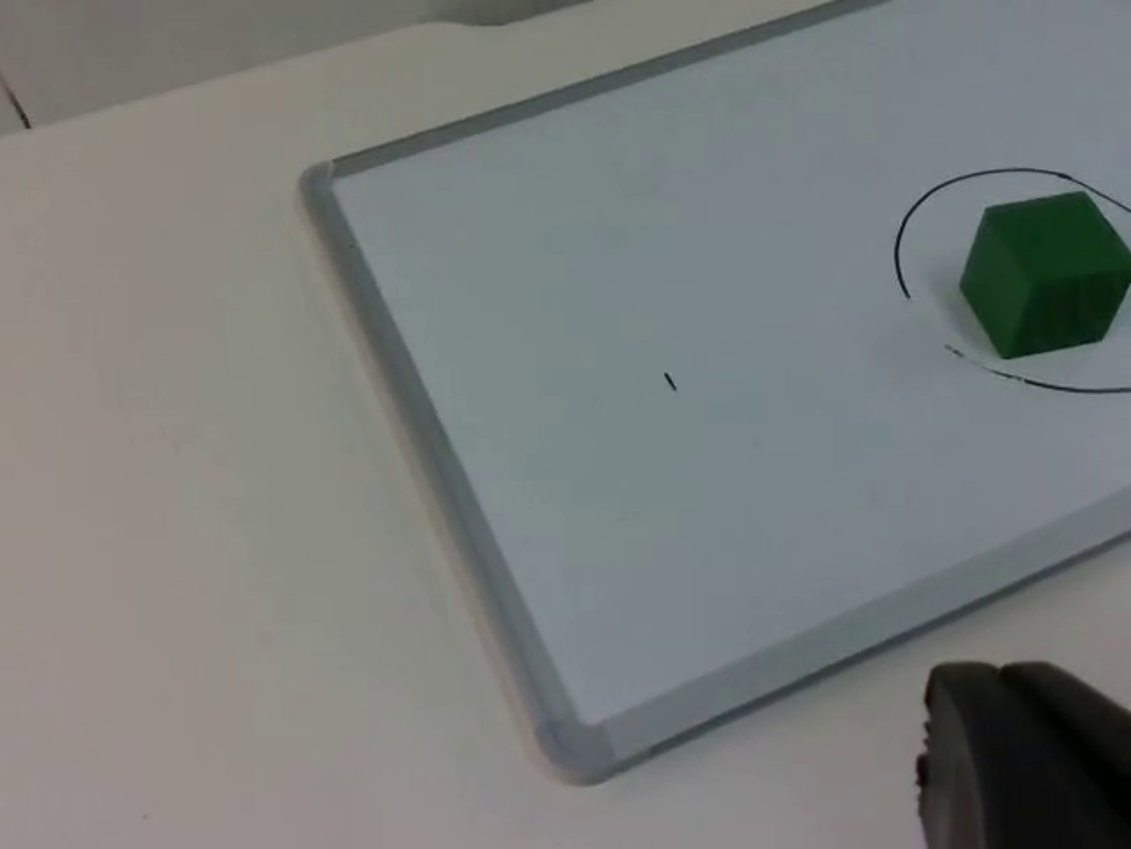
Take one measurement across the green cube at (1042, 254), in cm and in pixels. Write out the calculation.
True span ≈ 6.8 cm
Endpoints: (1033, 201), (1059, 347)
Span in the image = √((1059 − 1033)² + (347 − 201)²) = 148 px
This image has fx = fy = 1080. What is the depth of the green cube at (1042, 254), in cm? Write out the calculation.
Distance from the camera = focal length × true span ÷ span in the image = 1080 × 6.8 ÷ 148 = 49.6 cm
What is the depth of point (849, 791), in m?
0.390
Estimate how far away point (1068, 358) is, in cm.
50.5
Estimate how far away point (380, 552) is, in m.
0.467
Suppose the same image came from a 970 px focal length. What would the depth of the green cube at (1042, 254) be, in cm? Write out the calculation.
Distance from the camera = focal length × true span ÷ span in the image = 970 × 6.8 ÷ 148 = 44.6 cm
